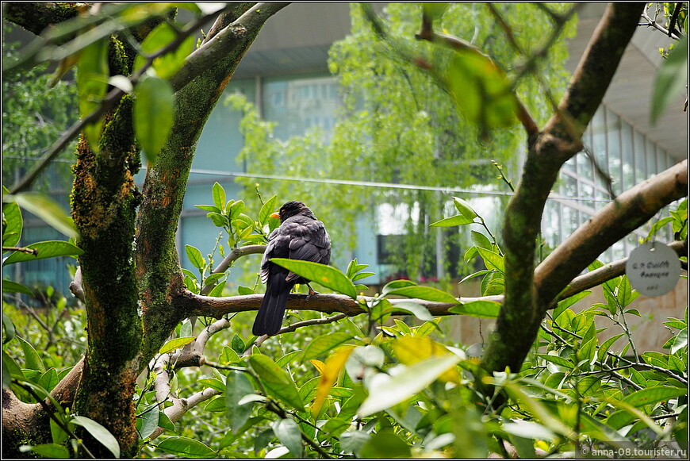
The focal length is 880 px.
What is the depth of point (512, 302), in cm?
112.5
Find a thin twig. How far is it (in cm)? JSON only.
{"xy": [101, 109], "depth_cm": 100.2}
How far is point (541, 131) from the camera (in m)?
1.104
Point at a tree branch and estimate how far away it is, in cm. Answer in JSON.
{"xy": [303, 305], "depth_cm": 165.6}
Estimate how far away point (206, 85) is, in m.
1.626
